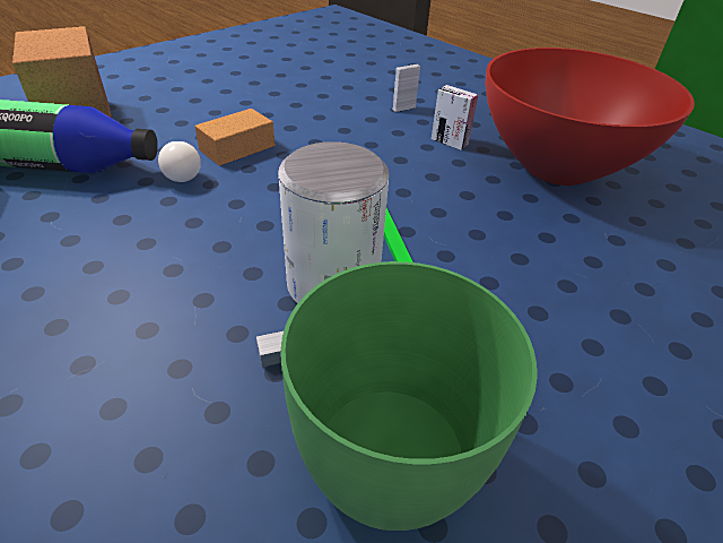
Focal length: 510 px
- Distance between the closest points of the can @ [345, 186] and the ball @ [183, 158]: 16.2 centimetres
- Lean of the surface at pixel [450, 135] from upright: 0°
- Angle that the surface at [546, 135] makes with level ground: 72°
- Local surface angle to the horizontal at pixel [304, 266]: 90°
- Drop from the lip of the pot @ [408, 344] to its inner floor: 10.0 centimetres
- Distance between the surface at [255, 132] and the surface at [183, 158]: 9.3 centimetres
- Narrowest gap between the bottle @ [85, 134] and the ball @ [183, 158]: 0.9 centimetres
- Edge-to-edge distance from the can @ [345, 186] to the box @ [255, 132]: 18.3 centimetres
